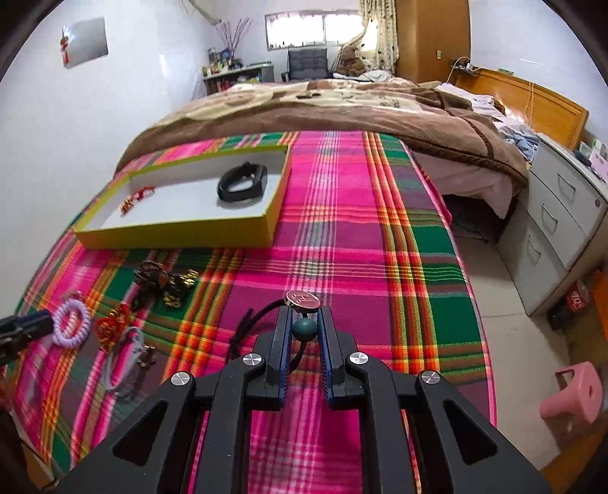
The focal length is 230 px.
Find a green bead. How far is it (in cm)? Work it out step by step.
Pixel: (304, 328)
Edge pixels: (304, 317), (304, 341)
Span in the image = 341 - 317 = 24 px
Physical span ≈ 1.2 cm
Depth = focal length · physical span / span in the image = 230 · 1.2 / 24 = 11.5 cm
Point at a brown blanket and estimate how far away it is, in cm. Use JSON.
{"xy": [437, 124], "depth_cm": 61.3}
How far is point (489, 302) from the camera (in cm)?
65.5
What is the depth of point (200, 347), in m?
0.14
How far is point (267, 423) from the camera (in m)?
0.10
